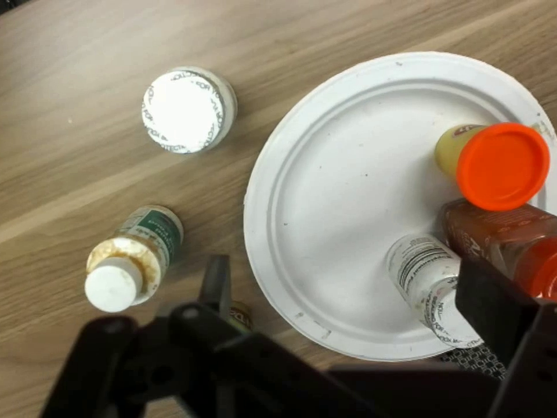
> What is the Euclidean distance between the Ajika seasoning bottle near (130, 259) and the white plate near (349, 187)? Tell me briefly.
It's about 6.1 inches.
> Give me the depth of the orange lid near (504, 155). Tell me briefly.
Around 9.5 inches.
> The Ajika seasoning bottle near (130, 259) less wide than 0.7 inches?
no
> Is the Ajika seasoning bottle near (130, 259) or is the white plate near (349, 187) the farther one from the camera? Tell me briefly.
The white plate is farther.
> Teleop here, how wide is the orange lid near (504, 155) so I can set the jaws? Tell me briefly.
2.0 inches wide.
